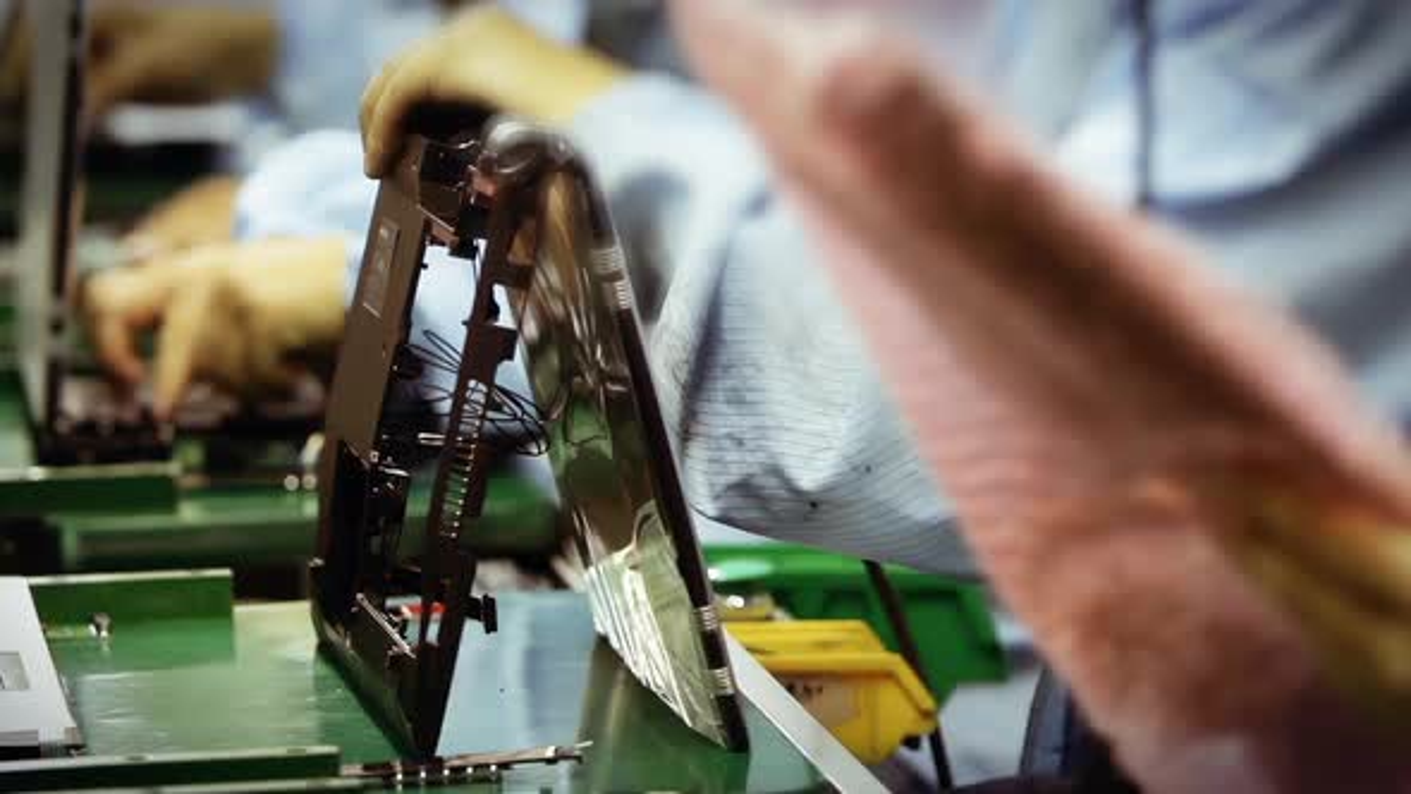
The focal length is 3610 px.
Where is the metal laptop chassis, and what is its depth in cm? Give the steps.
Location: (374, 453)
Edges: (431, 754), (498, 123)
Apparent span = sqrt((498 - 431)^2 + (754 - 123)^2) = 635 px
True span ≈ 28.3 cm
Distance = focal length * true span / apparent span = 3610 * 28.3 / 635 = 160.9 cm
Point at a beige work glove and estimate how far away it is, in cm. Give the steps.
Location: (221, 316)
Edges: (92, 336), (343, 295)
Apparent span = sqrt((343 - 92)^2 + (336 - 295)^2) = 254 px
True span ≈ 17.8 cm
Distance = focal length * true span / apparent span = 3610 * 17.8 / 254 = 253.0 cm
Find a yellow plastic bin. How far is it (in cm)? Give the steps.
Location: (845, 680)
Edges: (730, 623), (929, 733)
Apparent span = sqrt((929 - 730)^2 + (733 - 623)^2) = 227 px
True span ≈ 11.8 cm
Distance = focal length * true span / apparent span = 3610 * 11.8 / 227 = 187.7 cm
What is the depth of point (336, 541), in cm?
177.5
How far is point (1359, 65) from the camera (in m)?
1.33
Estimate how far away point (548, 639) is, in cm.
184.3
